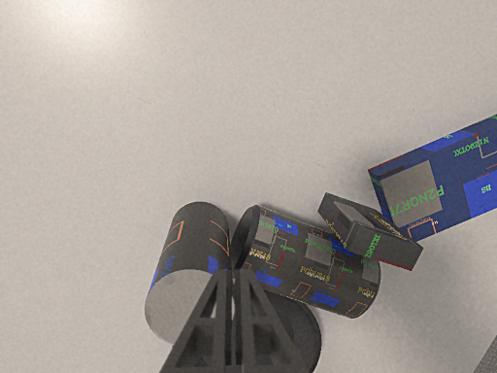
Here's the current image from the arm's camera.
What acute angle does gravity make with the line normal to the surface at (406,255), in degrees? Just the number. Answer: 0
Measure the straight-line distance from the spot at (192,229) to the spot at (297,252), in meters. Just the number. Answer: 0.09
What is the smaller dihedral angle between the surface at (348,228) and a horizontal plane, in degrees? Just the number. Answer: 90
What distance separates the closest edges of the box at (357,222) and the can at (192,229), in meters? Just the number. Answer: 0.09
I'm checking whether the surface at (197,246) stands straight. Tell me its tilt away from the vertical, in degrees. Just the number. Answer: 0
